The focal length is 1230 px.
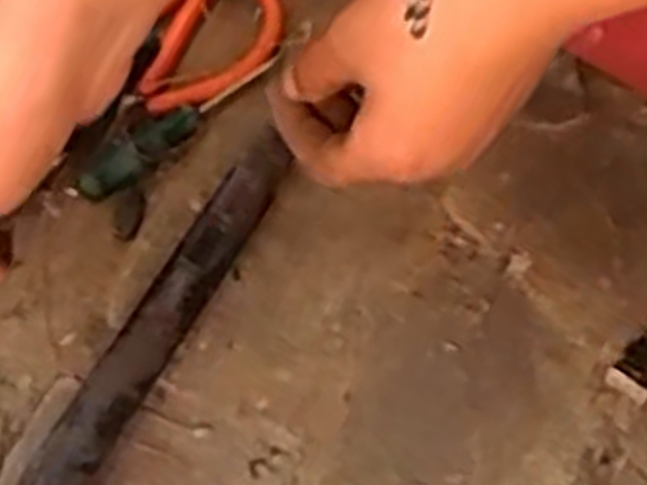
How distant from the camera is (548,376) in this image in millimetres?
560

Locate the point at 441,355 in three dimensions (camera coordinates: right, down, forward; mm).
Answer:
(52, 50, 557)

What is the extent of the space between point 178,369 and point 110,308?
4.3cm

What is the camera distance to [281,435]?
523mm

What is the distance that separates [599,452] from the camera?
545mm

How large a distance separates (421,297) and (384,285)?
19mm

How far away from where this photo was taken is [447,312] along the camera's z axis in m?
0.568

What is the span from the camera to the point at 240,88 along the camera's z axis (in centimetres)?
59.6

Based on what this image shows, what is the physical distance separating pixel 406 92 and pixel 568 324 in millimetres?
204

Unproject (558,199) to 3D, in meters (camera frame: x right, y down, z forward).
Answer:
(0.112, -0.021, 0.597)

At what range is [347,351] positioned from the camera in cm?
54.4

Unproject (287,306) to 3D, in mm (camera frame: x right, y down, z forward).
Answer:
(-16, 28, 546)

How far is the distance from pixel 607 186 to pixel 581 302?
6.4 centimetres

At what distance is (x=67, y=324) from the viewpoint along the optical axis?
21.12 inches

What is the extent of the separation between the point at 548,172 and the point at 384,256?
9.6cm

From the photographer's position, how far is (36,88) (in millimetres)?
365

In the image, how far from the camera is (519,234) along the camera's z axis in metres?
0.588

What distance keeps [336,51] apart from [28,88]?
11.3 centimetres
